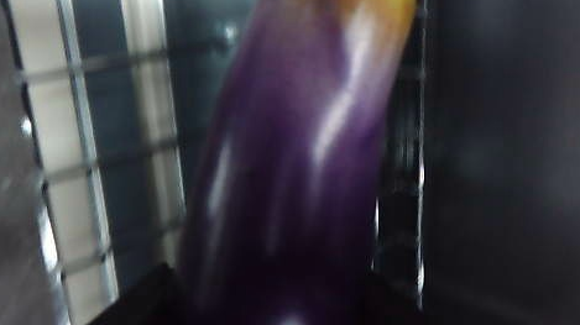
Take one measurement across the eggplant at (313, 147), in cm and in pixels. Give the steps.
Physical span ≈ 3.1 cm
Endpoints: (209, 133), (380, 157)
Apparent span = √((380 − 209)² + (157 − 133)²) = 173 px
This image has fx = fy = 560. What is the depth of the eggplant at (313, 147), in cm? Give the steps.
Depth = focal length × physical span ÷ apparent span = 560 × 3.1 ÷ 173 = 10.0 cm
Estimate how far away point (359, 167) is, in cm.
9.6
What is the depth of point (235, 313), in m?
0.092
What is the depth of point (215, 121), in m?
0.099
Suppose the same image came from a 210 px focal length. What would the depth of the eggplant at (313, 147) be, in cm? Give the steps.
Depth = focal length × physical span ÷ apparent span = 210 × 3.1 ÷ 173 = 3.8 cm
